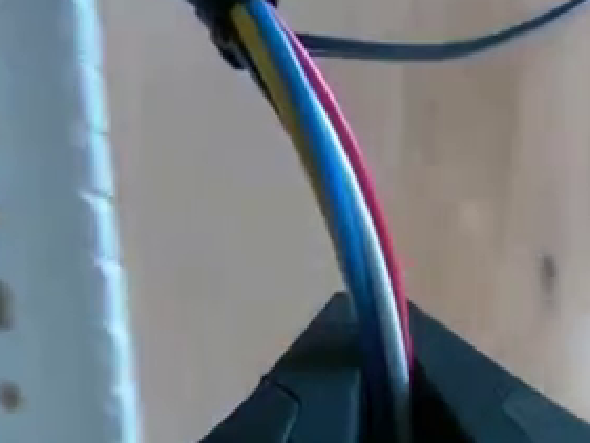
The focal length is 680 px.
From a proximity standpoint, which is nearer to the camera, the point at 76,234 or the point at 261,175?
the point at 76,234

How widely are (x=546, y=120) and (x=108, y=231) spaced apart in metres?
0.163

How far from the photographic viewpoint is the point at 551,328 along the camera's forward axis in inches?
10.19

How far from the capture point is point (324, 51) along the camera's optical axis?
21.1 cm

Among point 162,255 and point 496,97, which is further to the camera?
point 496,97

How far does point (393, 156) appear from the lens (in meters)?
0.225

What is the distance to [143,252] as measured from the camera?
0.635 feet

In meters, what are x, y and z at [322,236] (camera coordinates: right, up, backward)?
(0.009, -0.005, -0.216)

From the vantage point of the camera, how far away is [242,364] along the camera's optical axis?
0.683 ft

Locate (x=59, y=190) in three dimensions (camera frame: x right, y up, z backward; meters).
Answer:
(-0.063, 0.008, -0.183)

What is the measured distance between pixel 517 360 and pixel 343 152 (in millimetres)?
201

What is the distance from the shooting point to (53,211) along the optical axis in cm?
18.3

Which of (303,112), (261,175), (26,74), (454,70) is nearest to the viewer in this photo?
(303,112)

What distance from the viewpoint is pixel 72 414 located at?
0.620 feet

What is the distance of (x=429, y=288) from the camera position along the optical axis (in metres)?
0.234

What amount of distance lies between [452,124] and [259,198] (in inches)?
2.96

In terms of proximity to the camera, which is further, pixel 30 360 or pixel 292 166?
pixel 292 166

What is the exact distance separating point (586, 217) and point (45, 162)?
7.80 inches

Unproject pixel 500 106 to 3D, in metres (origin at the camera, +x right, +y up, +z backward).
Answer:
(0.074, 0.041, -0.241)

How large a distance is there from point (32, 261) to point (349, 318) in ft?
0.386

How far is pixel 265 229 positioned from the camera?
0.208 m

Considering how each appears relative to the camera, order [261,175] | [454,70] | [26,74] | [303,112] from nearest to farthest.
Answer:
[303,112]
[26,74]
[261,175]
[454,70]

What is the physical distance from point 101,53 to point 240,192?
2.17 inches
